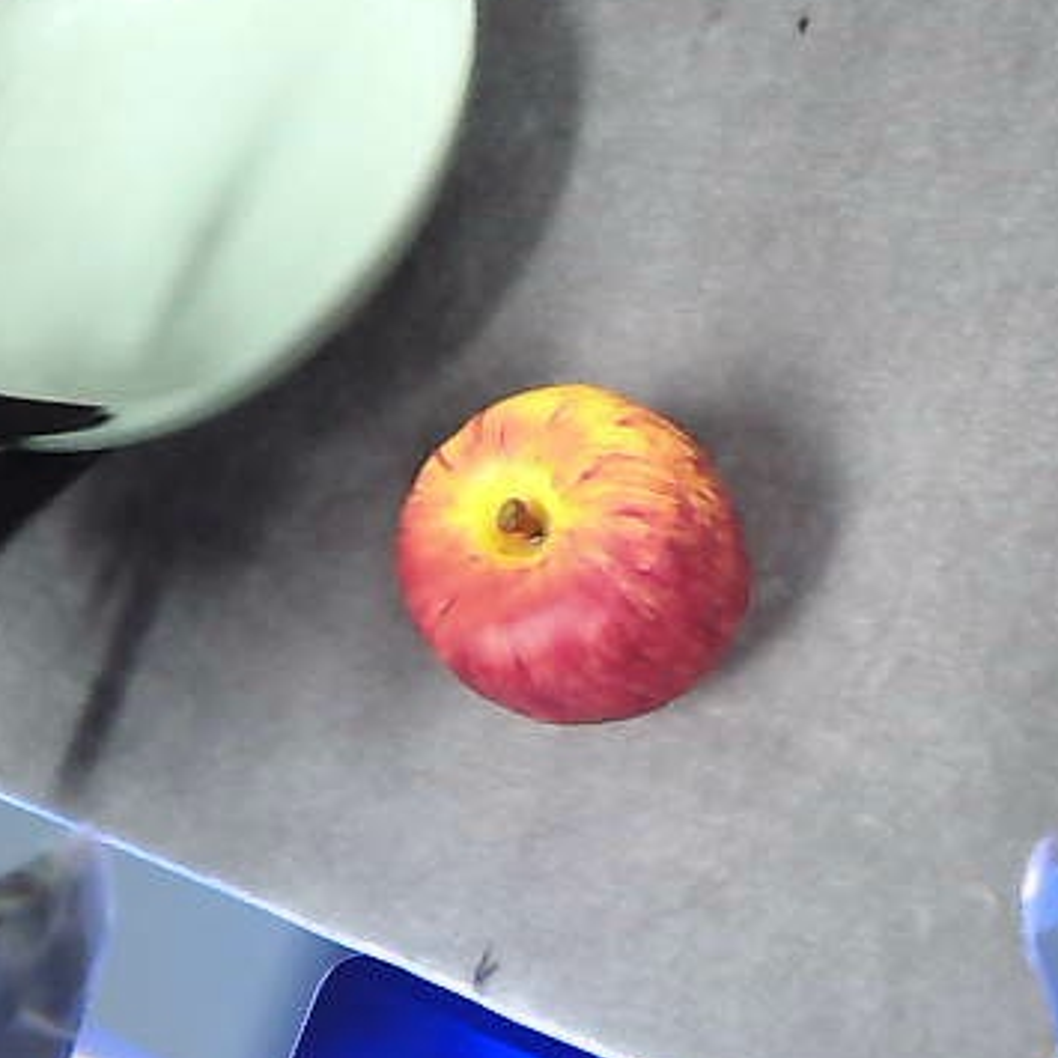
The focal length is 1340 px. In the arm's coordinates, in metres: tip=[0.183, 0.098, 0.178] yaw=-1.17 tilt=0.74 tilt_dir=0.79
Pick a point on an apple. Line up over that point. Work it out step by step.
Apple: pixel (573, 552)
Where the gripper would land: (828, 965)
Offset right in the image ~ -0.036 m
Offset up in the image ~ 0.075 m
Image right, in the arm's axes = (cos(yaw), sin(yaw)) = (cos(-1.17), sin(-1.17)) = (0.390, -0.921)
Image up, in the arm's axes = (-sin(yaw), cos(yaw)) = (0.921, 0.390)
Move = offset right * image right + offset up * image up = -0.036 * (0.390, -0.921) + 0.075 * (0.921, 0.390) = (0.055, 0.062) m
Goal = tip + move = (0.183, 0.098) + (0.055, 0.062) = (0.238, 0.160) m
Length of the move = sqrt(0.055**2 + 0.062**2) = 0.083 m
Already lined up (within 0.02 m)? 0.083 >= 0.02, so no
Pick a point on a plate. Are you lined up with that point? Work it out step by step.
Plate: pixel (165, 165)
Where the gripper would land: (828, 965)
Offset right in the image ~ -0.188 m
Offset up in the image ~ 0.235 m
Image right, in the arm's axes = (cos(yaw), sin(yaw)) = (cos(-1.17), sin(-1.17)) = (0.390, -0.921)
Image up, in the arm's axes = (-sin(yaw), cos(yaw)) = (0.921, 0.390)
Move = offset right * image right + offset up * image up = -0.188 * (0.390, -0.921) + 0.235 * (0.921, 0.390) = (0.143, 0.265) m
Goal = tip + move = (0.183, 0.098) + (0.143, 0.265) = (0.326, 0.363) m
Length of the move = sqrt(0.143**2 + 0.265**2) = 0.301 m
Lined up (within 0.02 m)? 0.301 >= 0.02, so no
